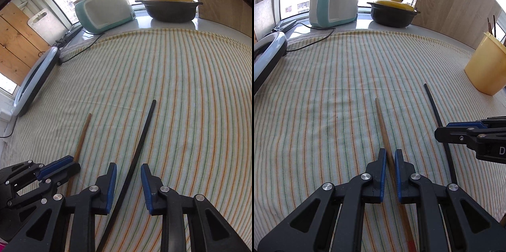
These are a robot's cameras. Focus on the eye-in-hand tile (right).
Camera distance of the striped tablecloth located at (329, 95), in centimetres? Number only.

14.9

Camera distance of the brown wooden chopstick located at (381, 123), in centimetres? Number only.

14.5

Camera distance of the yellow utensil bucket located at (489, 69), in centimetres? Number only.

17.5

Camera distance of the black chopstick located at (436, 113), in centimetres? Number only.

16.4

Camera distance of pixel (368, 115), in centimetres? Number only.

14.7

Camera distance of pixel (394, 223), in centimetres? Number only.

9.7

